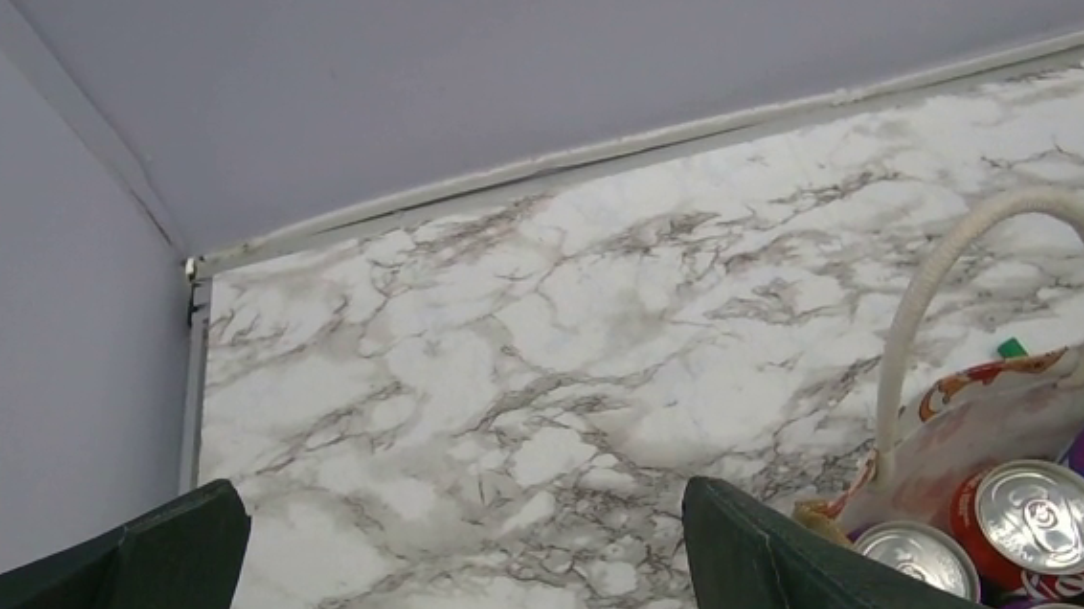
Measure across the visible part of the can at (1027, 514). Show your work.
Physical span ≈ 6.2 cm
Opposite edges: (1027, 460), (1027, 596)
Span in pixels = 596 − 460 = 136 px
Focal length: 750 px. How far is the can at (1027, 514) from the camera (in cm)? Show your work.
Depth = focal length × physical span / span in pixels = 750 × 6.2 / 136 = 34.2 cm
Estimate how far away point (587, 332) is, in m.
0.566
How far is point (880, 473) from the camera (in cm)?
33.2
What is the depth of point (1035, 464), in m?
0.343
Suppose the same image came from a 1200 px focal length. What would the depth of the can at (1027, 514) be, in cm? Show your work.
Depth = focal length × physical span / span in pixels = 1200 × 6.2 / 136 = 54.7 cm
